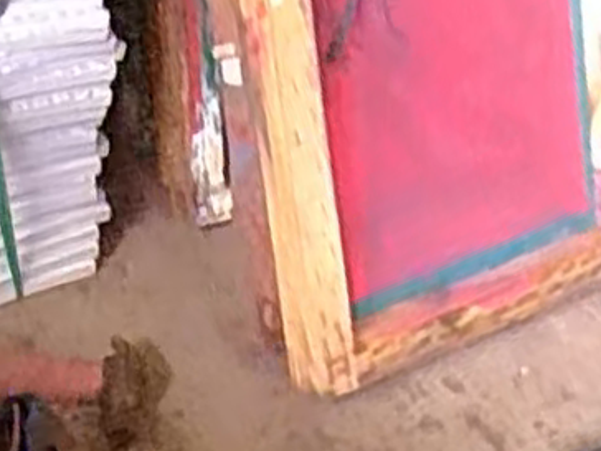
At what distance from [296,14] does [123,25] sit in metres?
0.144

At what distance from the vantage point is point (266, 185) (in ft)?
2.653

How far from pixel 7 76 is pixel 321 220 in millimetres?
241

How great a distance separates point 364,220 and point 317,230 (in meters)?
0.062

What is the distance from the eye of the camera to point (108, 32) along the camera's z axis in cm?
80.1

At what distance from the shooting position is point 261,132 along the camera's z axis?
0.798 m

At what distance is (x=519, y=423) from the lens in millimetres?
854

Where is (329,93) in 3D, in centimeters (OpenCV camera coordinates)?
(2.1, -9.5, 80.7)

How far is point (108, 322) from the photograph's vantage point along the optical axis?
843mm

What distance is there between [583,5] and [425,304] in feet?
0.902

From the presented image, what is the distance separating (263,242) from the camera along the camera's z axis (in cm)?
85.6

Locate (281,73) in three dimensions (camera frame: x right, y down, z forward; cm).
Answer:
(-1.3, -10.4, 76.4)

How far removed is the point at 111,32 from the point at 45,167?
0.118 m

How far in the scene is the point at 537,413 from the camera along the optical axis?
866 mm

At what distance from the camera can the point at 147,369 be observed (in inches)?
32.66

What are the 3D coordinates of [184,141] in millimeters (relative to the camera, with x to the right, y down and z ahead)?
(-96, -69, 919)

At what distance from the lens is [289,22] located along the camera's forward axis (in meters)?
0.743

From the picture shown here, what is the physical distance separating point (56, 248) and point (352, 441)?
27.3 centimetres
